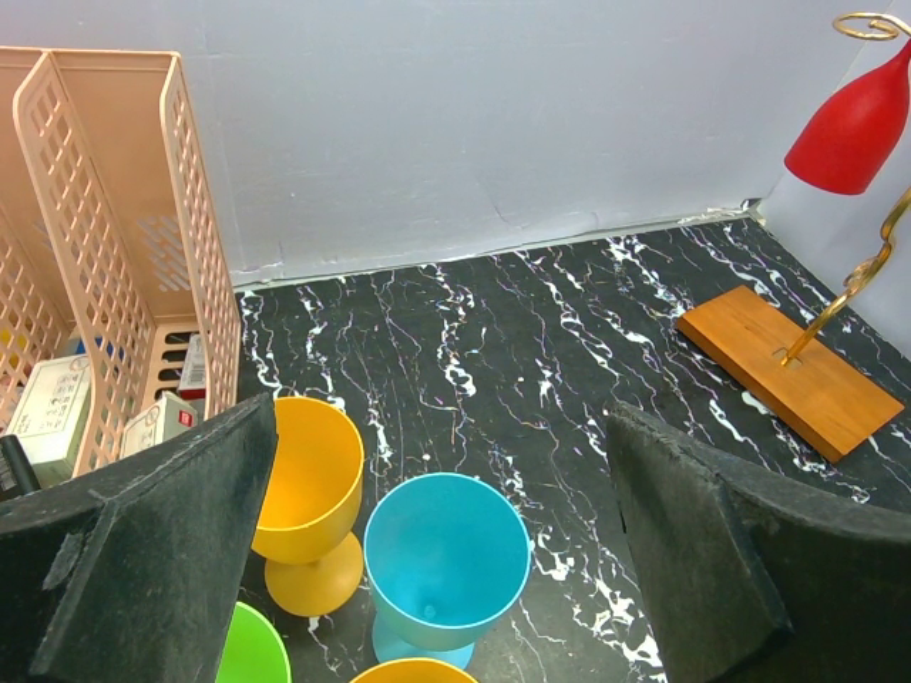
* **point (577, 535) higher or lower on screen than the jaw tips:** Lower.
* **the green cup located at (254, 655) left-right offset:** Left by 0.090 m.
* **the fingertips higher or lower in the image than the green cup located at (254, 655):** Higher.
